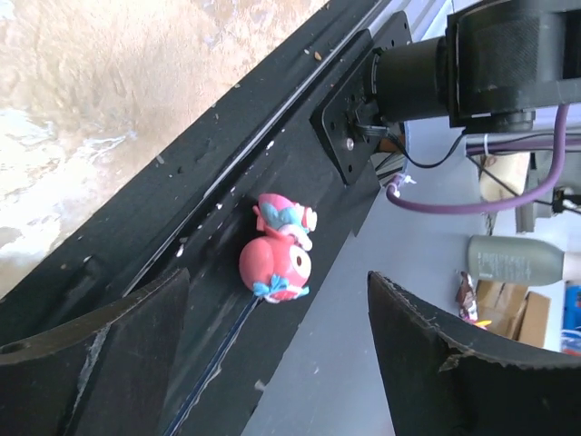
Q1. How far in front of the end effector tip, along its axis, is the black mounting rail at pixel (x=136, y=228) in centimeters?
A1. About 2.8cm.

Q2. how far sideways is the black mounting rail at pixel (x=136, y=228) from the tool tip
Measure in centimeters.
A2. Left 6.7cm.

